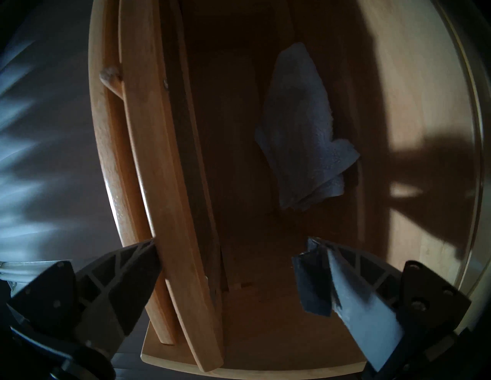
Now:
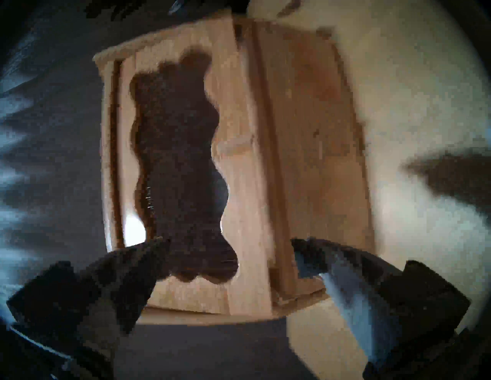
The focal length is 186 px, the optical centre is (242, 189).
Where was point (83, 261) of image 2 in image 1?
[109, 225]
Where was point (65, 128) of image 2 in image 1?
[71, 82]
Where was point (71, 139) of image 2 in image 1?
[79, 94]
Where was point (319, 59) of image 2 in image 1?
out of view
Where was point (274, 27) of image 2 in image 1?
out of view
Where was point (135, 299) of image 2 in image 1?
on the gripper
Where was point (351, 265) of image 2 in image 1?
on the gripper
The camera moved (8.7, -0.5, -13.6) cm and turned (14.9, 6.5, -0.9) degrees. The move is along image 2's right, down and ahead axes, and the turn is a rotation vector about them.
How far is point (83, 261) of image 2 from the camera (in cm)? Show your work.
In image 1: (109, 225)
Lens distortion: too large to triangulate
Depth by eye ≈ 86.5 cm
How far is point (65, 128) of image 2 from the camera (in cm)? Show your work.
In image 1: (71, 82)
Lens distortion: too large to triangulate
Depth by eye ≈ 85.7 cm
